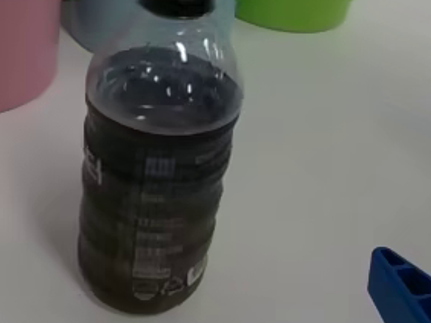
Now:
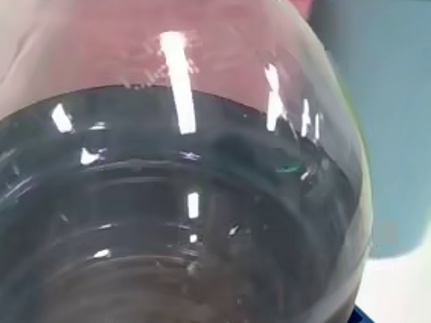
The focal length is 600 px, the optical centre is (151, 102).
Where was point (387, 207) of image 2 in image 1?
hidden
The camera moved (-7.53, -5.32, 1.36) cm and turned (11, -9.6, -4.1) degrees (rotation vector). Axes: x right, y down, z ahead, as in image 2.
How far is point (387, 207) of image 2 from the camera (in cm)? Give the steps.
In image 1: hidden, so can't triangulate
Estimated depth ~ 46.6 cm
